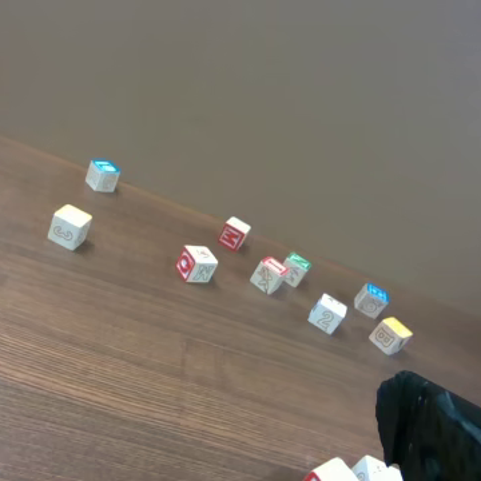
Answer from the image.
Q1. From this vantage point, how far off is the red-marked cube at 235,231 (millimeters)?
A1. 569 millimeters.

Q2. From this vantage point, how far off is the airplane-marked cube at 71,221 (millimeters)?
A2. 424 millimeters.

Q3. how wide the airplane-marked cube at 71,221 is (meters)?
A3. 0.033 meters.

